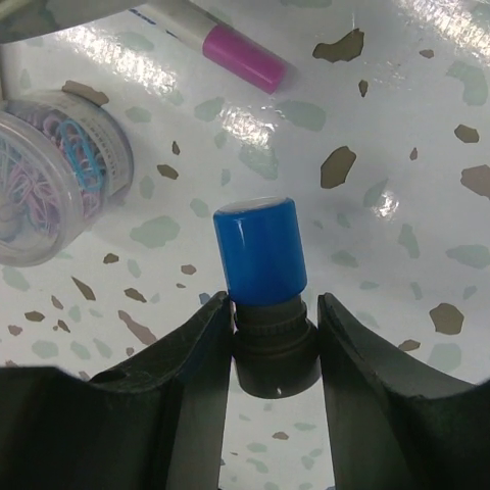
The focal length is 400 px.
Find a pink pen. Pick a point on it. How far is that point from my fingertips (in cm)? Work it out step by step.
Where the fingertips would meet: pixel (275, 299), depth ≈ 14.9 cm
Pink pen: pixel (225, 46), depth ≈ 14.9 cm
Forward = object depth − fingertip depth = 14.9 − 14.9 = 0.0 cm
Right of the fingertips ≈ -1.9 cm
Down from the fingertips ≈ -9.4 cm
Total distance = √(forward² + right² + down²) = √(0.0² + (-1.9)² + (-9.4)²) = 9.6 cm
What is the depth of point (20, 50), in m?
0.169
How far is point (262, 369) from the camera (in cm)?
12.8
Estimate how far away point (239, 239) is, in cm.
12.3
